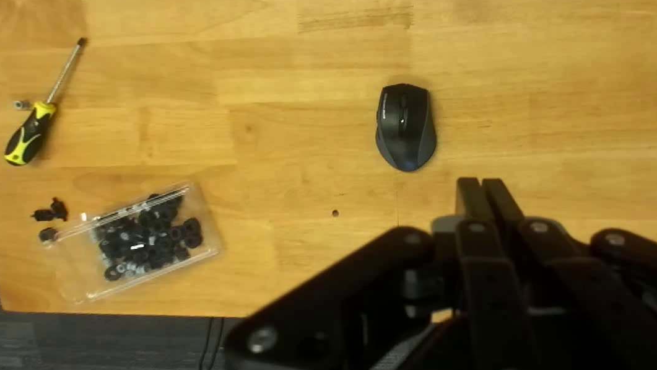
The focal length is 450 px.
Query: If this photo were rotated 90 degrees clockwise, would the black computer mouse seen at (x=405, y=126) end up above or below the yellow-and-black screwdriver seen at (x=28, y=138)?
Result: below
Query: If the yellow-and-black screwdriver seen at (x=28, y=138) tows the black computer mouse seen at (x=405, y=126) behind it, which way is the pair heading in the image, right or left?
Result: left
